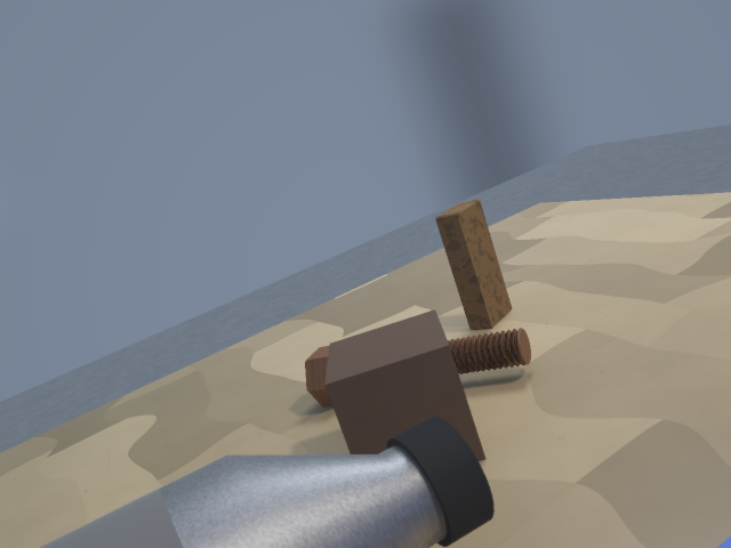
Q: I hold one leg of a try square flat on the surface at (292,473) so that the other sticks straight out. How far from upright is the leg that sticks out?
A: ~30°.
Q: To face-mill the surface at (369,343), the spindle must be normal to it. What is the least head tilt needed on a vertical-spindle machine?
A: ~0°.
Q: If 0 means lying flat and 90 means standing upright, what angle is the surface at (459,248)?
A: ~90°.
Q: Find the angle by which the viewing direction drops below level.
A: ~12°.
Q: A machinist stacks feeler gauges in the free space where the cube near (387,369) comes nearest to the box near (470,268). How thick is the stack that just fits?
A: ~8 cm.
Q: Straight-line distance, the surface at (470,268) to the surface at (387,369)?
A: ~13 cm.
